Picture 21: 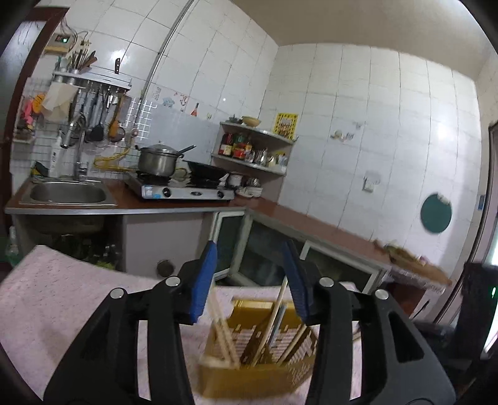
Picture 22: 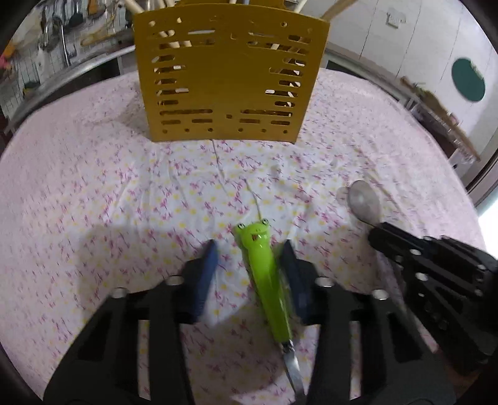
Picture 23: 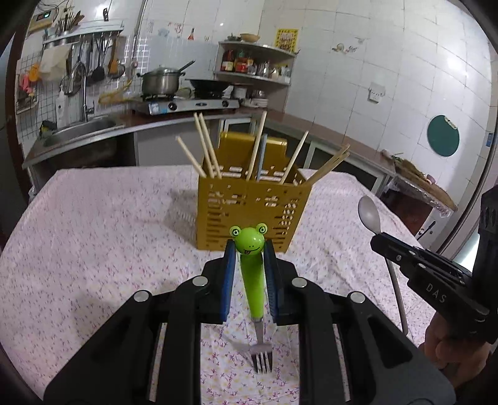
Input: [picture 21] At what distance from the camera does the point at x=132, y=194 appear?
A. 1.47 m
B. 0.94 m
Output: B. 0.94 m
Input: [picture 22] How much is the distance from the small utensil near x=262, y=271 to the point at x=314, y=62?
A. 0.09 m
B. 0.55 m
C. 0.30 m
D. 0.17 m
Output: D. 0.17 m
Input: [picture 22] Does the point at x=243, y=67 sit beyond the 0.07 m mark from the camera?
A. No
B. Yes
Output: B. Yes
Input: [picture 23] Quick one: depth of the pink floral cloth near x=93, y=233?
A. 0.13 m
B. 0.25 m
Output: B. 0.25 m
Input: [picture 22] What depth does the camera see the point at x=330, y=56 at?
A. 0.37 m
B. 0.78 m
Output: B. 0.78 m
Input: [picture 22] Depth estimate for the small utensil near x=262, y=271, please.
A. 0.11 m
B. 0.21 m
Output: A. 0.11 m
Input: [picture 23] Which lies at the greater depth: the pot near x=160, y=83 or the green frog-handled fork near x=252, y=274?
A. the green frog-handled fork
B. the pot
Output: B. the pot
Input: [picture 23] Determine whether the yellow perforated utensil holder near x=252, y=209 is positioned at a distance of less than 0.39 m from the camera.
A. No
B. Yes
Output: B. Yes
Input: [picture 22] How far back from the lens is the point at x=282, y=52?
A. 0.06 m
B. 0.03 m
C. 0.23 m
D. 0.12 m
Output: D. 0.12 m
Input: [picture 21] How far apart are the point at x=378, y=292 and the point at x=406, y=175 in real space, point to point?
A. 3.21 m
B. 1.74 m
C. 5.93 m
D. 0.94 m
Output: B. 1.74 m
